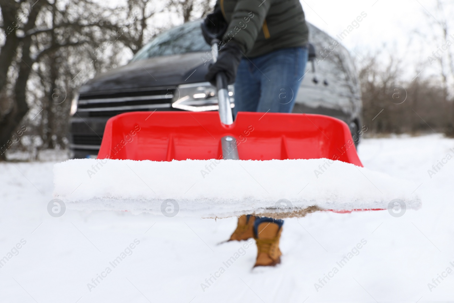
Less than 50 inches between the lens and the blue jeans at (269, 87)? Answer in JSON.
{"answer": false}
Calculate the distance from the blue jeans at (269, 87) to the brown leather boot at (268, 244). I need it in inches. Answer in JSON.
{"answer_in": 26}
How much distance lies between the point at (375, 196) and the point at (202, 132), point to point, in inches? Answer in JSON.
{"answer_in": 27}
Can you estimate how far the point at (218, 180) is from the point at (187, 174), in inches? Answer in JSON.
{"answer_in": 3}
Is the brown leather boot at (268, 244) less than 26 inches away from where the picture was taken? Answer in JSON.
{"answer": false}
